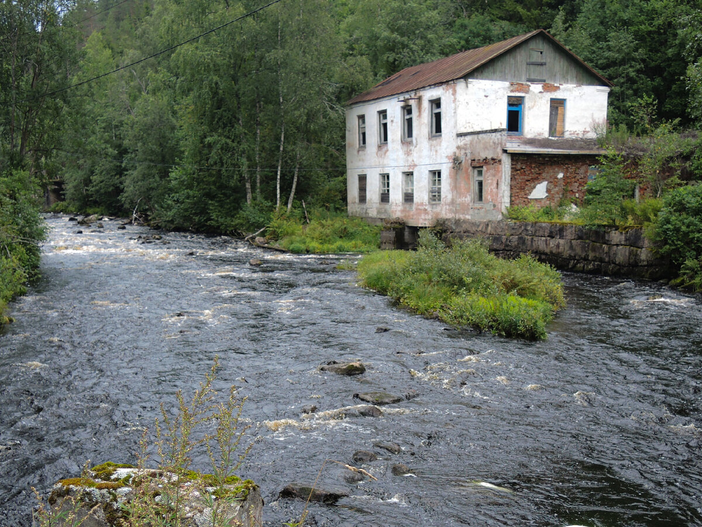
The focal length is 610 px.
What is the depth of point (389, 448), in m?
7.98
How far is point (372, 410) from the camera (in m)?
9.22
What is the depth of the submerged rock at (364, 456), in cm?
764.5
